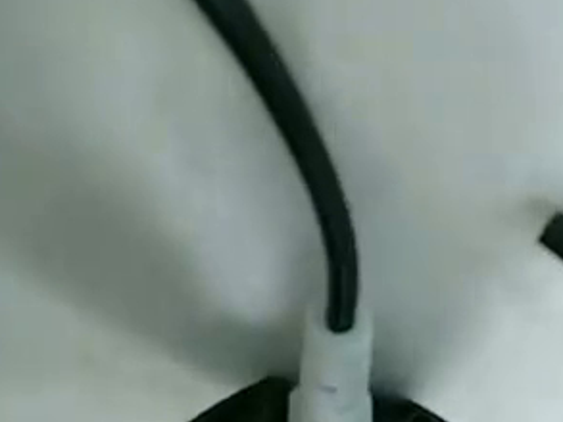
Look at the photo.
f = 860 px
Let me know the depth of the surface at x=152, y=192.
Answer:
Approximately 8.9 centimeters.
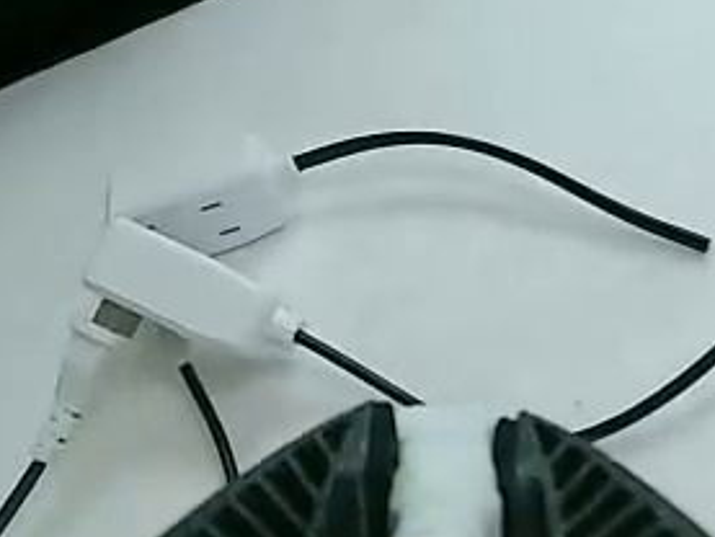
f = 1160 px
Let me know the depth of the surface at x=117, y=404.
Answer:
Approximately 34.2 centimeters.
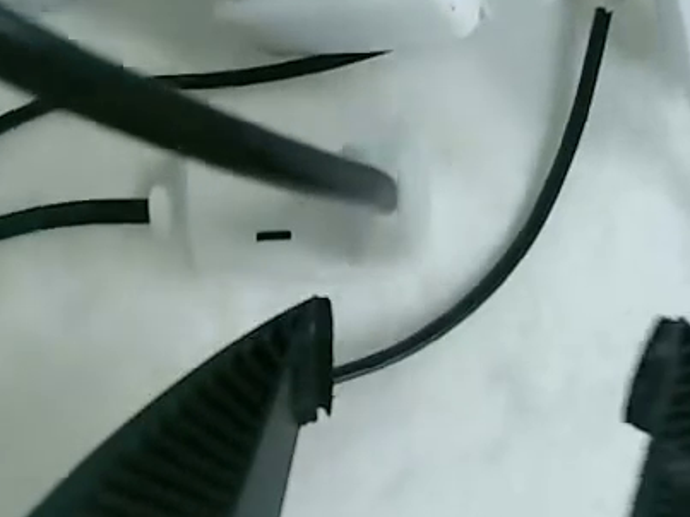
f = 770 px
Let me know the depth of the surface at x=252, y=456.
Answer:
Approximately 9.9 centimeters.
